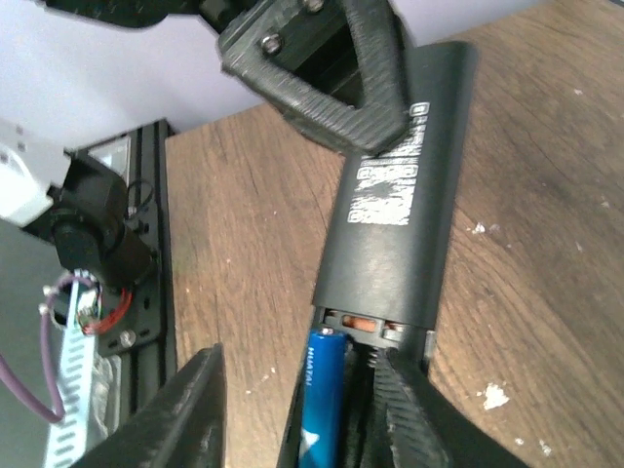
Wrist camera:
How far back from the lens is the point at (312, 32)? Roughly 14.1 centimeters.
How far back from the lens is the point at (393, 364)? Roughly 8.7 centimeters.
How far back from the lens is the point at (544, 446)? Roughly 26.8 centimeters.
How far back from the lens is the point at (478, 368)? Roughly 30.8 centimeters.
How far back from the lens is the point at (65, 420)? Roughly 35.6 centimeters.
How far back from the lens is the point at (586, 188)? Roughly 38.3 centimeters.
